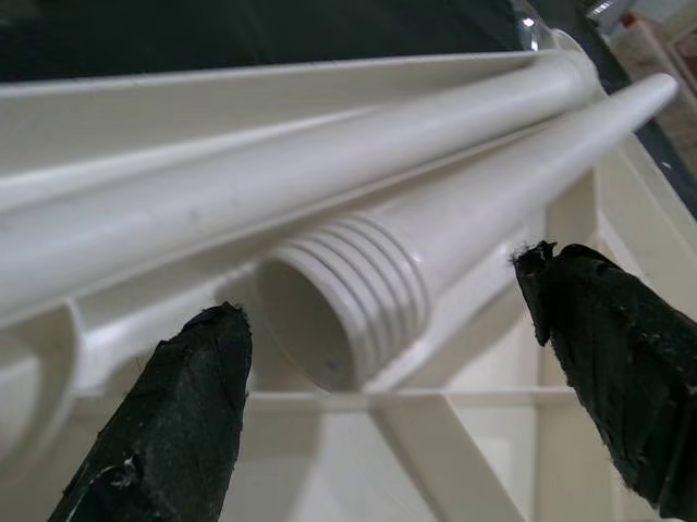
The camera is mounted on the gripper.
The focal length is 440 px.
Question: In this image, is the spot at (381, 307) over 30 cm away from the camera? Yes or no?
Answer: No

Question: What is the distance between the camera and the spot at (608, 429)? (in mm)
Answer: 77 mm, roughly.

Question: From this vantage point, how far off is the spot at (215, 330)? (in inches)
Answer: Around 3 in.

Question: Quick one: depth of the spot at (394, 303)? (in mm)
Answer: 105 mm or so.

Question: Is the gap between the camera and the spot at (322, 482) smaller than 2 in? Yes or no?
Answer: No

